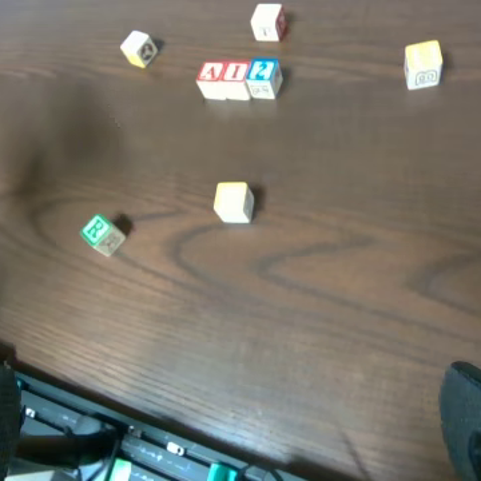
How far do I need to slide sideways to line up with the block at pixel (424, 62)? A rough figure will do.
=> right by 19 centimetres
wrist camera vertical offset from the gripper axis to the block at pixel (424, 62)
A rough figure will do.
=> up by 5 centimetres
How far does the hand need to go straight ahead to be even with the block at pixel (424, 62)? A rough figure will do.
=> 38 centimetres
